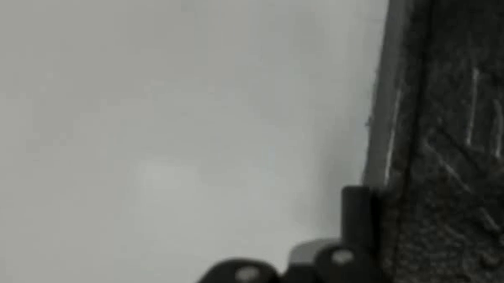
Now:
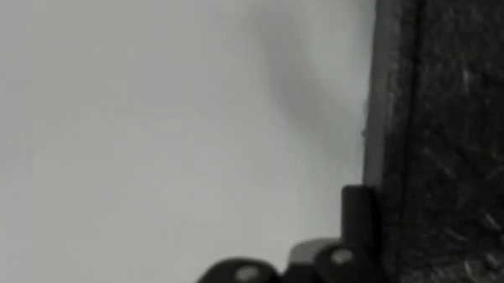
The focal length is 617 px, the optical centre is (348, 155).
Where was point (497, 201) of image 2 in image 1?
moved
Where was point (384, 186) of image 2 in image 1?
moved
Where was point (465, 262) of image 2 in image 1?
moved
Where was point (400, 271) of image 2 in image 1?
moved
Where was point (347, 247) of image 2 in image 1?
on the gripper
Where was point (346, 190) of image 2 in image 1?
on the gripper
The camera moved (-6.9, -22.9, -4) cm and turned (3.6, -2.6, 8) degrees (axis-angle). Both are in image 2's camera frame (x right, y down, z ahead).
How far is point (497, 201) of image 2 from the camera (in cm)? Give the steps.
Match in image 1: it moved, so can't triangulate
Depth by eye ~ 15.3 cm
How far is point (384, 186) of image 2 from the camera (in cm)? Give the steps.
Match in image 1: it moved, so can't triangulate
Depth by eye ~ 15.0 cm
